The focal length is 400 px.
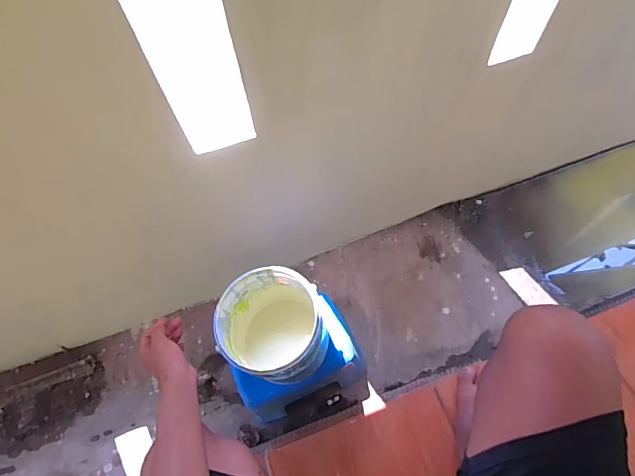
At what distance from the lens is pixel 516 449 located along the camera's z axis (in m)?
0.441

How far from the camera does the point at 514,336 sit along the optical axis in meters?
0.477

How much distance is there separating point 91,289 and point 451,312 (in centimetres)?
84.6

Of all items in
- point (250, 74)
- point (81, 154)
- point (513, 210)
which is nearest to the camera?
point (250, 74)

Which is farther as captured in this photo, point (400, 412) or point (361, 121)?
point (400, 412)

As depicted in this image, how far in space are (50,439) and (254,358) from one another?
1.663 feet

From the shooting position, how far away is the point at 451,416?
833mm

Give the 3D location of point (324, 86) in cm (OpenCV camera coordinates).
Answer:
(1.1, -22.5, 59.0)

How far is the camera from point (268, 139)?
63.0 centimetres

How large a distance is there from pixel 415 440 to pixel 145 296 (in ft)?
2.305

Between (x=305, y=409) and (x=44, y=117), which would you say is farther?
(x=305, y=409)

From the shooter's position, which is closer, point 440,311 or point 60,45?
point 60,45

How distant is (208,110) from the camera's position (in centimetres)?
55.9

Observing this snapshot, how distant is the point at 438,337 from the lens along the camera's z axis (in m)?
0.935

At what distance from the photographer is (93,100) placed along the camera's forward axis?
762 mm

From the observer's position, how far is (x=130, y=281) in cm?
95.8

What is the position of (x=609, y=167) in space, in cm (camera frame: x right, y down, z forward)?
(82.7, -19.8, 112.4)

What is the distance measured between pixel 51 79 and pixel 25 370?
68.2 cm

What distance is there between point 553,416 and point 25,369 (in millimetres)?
1088

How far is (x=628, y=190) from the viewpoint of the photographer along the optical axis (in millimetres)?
1130

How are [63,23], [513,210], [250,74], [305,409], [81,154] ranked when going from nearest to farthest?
[250,74]
[63,23]
[81,154]
[305,409]
[513,210]

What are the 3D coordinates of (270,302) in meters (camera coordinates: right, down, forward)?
(-0.098, 0.134, 0.819)

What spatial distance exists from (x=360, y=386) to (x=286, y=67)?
69.1 cm
